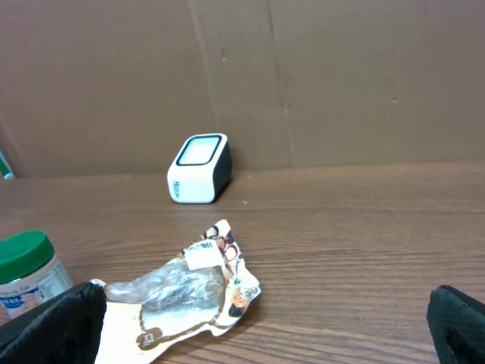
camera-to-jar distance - 33.9 centimeters.
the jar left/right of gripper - Left.
